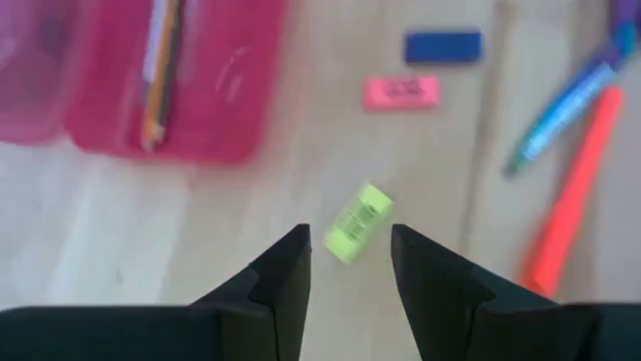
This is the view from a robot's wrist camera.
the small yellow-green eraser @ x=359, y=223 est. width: 2.4 cm
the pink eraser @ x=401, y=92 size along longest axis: 4.8 cm
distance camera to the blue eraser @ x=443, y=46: 21.3 cm
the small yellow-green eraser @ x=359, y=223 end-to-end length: 5.0 cm
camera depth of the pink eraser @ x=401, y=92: 21.4 cm
